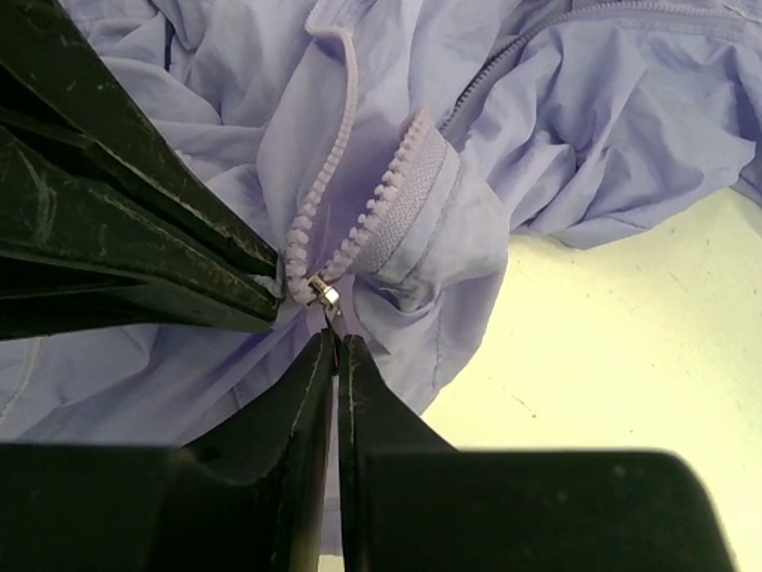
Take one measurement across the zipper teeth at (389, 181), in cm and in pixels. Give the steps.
True size ≈ 4.7 cm
Edge pixels: (331, 281), (428, 117)
Size in pixels = √((428 − 331)² + (281 − 117)²) = 191 px
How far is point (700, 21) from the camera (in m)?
0.358
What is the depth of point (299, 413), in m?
0.093
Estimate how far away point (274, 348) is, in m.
0.290
